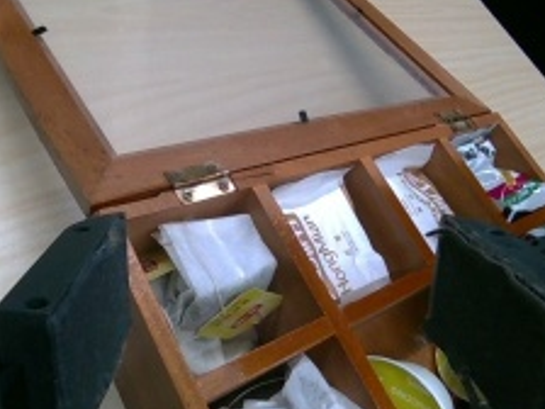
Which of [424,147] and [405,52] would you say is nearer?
[424,147]

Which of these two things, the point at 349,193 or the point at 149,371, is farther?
the point at 349,193

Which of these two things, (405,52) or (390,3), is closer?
(405,52)

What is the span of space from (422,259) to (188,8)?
0.689 feet

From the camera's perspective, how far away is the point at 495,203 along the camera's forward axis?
28.1cm

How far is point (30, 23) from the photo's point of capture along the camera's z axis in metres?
0.23

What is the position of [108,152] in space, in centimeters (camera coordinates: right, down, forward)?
(-6.0, -1.9, 19.1)

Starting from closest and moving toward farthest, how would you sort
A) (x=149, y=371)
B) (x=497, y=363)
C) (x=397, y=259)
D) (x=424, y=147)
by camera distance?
(x=497, y=363) → (x=149, y=371) → (x=397, y=259) → (x=424, y=147)

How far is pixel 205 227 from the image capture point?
0.19 m

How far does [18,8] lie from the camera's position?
0.752 feet

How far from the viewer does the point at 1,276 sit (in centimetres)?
19.2

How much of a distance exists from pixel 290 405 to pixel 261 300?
38 millimetres

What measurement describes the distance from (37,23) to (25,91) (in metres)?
0.09

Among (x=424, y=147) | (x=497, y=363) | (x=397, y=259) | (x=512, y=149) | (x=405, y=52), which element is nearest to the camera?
(x=497, y=363)

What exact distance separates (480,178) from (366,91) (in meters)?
0.11

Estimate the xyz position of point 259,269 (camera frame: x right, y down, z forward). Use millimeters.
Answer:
(-5, 24, 191)

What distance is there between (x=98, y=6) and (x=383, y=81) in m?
0.20

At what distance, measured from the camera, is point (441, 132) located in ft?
0.95

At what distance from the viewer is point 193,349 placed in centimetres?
18.4

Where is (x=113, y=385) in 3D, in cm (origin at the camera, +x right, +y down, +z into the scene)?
(-5.9, 6.8, 19.1)

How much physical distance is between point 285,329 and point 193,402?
0.06 metres

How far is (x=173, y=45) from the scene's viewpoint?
1.002 feet

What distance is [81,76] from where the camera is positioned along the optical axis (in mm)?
260
